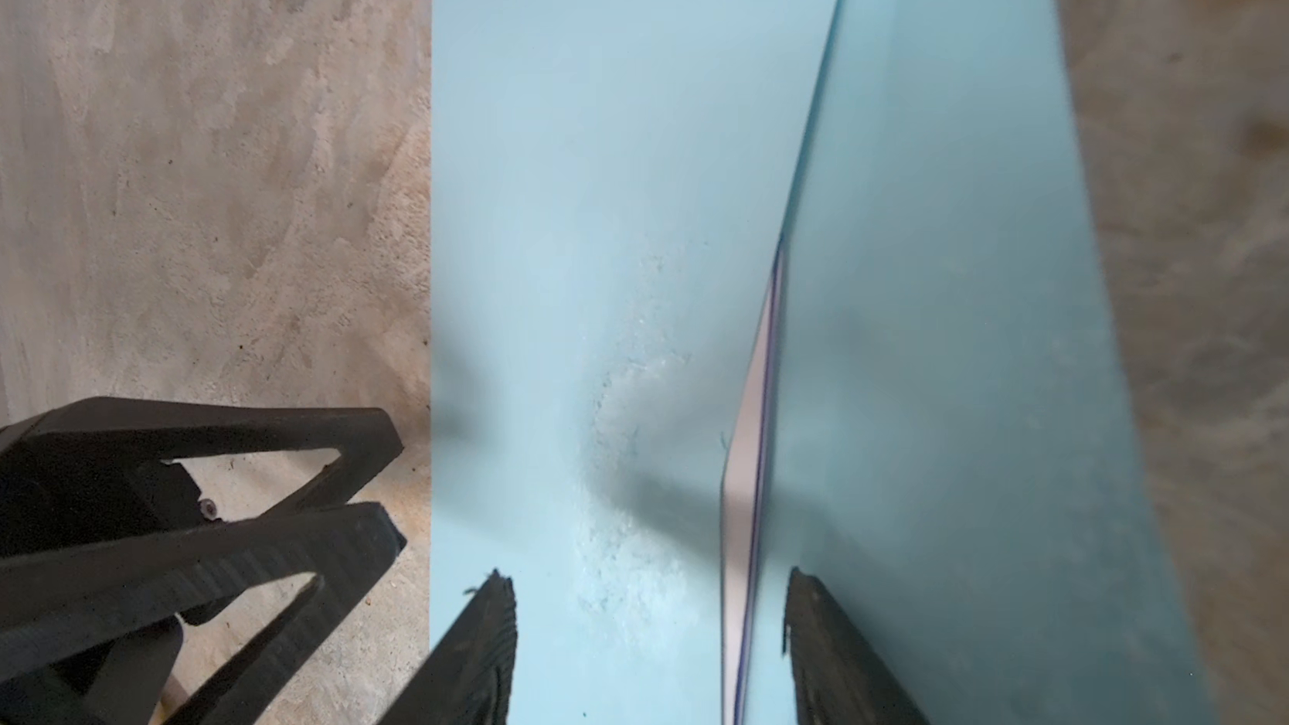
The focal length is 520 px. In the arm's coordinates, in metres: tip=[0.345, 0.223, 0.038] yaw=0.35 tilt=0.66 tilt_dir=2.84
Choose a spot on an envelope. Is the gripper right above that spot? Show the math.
Envelope: at (746, 31)
Going straight down, the gripper lands at: (693, 553)
Error right in the image ≈ 0.011 m
Error up in the image ≈ 0.097 m
Image right, in the arm's axes = (cos(yaw), sin(yaw)) = (cos(0.35), sin(0.35)) = (0.939, 0.343)
Image up, in the arm's axes = (-sin(yaw), cos(yaw)) = (-0.343, 0.939)
Move = error right * image right + error up * image up = 0.011 * (0.939, 0.343) + 0.097 * (-0.343, 0.939) = (-0.023, 0.095) m
New position = tip + move = (0.345, 0.223) + (-0.023, 0.095) = (0.322, 0.318) m
Length of the move = sqrt((-0.023)^2 + 0.095^2) = 0.098 m
Lined up (within 0.02 m)? 0.098 >= 0.02, so no
